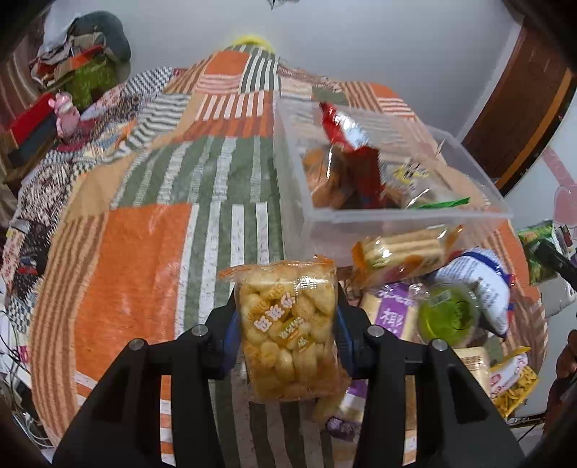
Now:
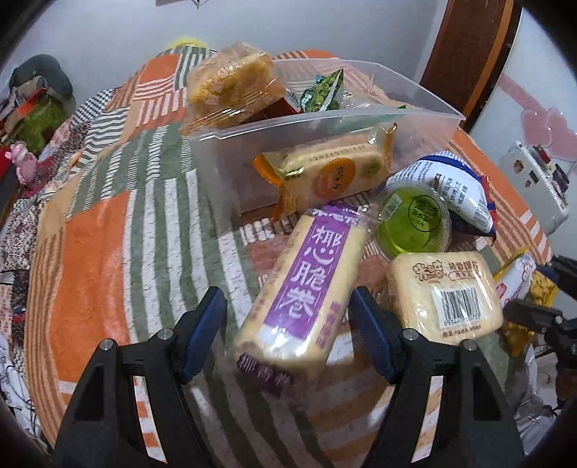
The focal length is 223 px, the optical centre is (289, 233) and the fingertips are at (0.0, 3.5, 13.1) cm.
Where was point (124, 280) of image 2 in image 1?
[177, 302]
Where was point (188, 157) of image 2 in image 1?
[258, 186]
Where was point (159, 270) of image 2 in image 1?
[219, 302]
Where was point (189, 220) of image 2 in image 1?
[257, 259]
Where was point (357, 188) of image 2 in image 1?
[414, 274]
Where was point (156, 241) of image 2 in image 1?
[218, 270]
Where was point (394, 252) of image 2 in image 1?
[427, 334]
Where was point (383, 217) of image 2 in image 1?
[429, 301]
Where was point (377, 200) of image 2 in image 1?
[425, 283]
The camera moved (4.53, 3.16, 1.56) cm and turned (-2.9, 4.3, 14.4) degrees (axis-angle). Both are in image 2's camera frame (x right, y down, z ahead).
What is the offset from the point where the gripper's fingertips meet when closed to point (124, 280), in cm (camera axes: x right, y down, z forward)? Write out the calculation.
In image 1: (177, 302)
Lens distortion: too large to triangulate
Depth by eye: about 13.8 cm
Right of the camera: about -13.1 cm
Down from the camera: about 3.8 cm
From the fingertips = (right, down, depth) - fingertips = (-13.1, 3.8, 13.8) - (0.0, 3.5, 13.1) = (-13.1, 0.3, 0.7) cm
Would the fingertips close on that exact spot? no
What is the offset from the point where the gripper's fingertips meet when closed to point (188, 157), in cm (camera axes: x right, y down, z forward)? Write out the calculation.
In image 1: (258, 186)
Lens distortion: too large to triangulate
Depth by eye: about 21.3 cm
Right of the camera: about -10.9 cm
Down from the camera: about -8.2 cm
From the fingertips = (right, down, depth) - fingertips = (-10.9, -8.2, 21.3) - (0.0, 3.5, 13.1) = (-10.9, -11.7, 8.2) cm
Would the fingertips close on that exact spot? no
